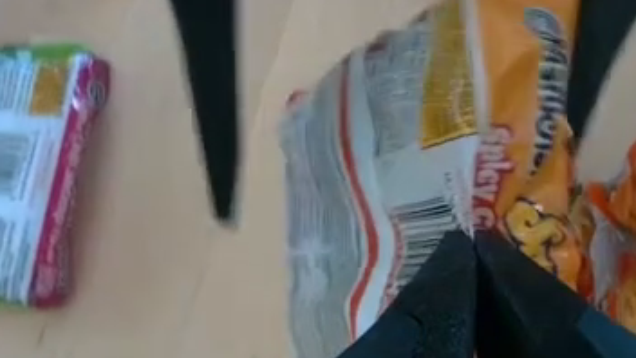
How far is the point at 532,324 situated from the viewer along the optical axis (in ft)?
0.222

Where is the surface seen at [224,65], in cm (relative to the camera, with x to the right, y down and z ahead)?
(-2.0, -2.5, 13.3)

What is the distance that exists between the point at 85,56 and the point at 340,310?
0.233 m

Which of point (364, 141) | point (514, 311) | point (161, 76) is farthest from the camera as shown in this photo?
point (161, 76)

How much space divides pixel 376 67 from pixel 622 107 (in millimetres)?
187

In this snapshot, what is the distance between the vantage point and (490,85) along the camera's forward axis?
0.121 meters

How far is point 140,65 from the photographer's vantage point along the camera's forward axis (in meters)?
0.335

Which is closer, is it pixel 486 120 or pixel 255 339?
pixel 486 120

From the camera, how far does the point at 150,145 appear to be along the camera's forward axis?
0.318 m

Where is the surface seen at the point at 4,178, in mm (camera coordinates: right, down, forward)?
(-141, -1, 292)

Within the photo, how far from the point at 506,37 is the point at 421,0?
20.2 cm

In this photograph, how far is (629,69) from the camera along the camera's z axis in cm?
27.8

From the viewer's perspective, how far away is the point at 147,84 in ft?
1.082

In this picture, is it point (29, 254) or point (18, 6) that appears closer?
point (29, 254)

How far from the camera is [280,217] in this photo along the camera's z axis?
29.2 centimetres

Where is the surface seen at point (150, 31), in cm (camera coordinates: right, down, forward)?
(-9.1, -8.2, 34.0)

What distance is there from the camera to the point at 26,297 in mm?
280

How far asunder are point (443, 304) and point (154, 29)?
30.3 centimetres

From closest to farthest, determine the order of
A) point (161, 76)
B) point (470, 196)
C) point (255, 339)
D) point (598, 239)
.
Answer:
1. point (470, 196)
2. point (598, 239)
3. point (255, 339)
4. point (161, 76)

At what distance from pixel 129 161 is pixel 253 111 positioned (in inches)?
2.67

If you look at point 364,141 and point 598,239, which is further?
point 598,239

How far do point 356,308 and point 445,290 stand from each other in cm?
6.7

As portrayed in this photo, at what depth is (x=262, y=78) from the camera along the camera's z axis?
1.040 ft
